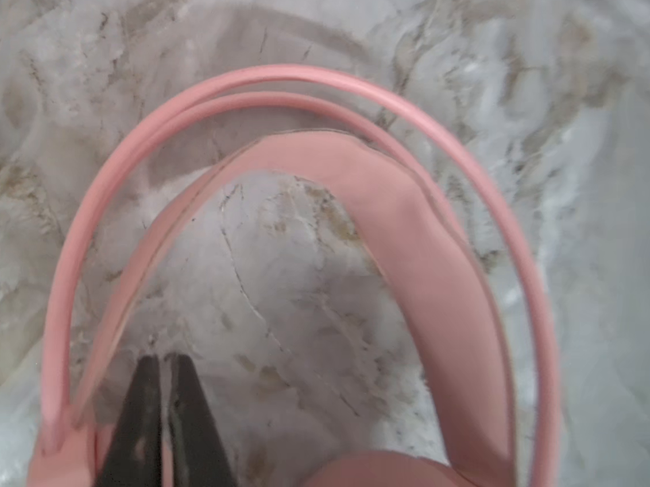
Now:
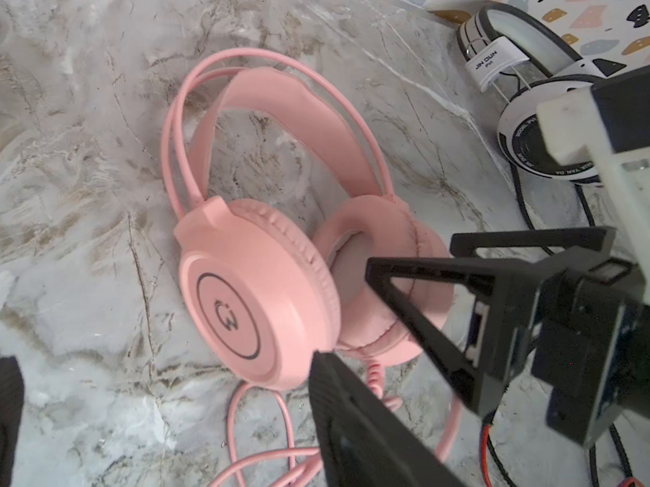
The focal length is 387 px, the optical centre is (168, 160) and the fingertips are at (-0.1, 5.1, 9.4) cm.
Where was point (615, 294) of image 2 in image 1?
out of view
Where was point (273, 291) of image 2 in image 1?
out of view
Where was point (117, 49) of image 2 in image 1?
[232, 132]
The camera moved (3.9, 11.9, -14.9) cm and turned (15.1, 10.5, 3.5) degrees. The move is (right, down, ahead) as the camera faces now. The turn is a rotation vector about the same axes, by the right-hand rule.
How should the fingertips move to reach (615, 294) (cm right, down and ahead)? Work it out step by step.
In image 1: out of view, so can't triangulate
Estimated depth ≈ 15.0 cm
Right of the camera ≈ 17.4 cm
Down from the camera ≈ 4.8 cm
Offset = (right, down, depth) − fingertips = (17.4, 4.8, 15.0) − (-0.1, 5.1, 9.4) = (17.5, -0.3, 5.6) cm
If I closed now, would that point be between the fingertips? no
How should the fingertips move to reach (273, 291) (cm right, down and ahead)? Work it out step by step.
In image 1: out of view, so can't triangulate
Estimated depth ≈ 19.6 cm
Right of the camera ≈ 5.3 cm
Down from the camera ≈ 6.2 cm
Offset = (right, down, depth) − fingertips = (5.3, 6.2, 19.6) − (-0.1, 5.1, 9.4) = (5.4, 1.1, 10.2) cm
If I closed now, would that point be between the fingertips? no
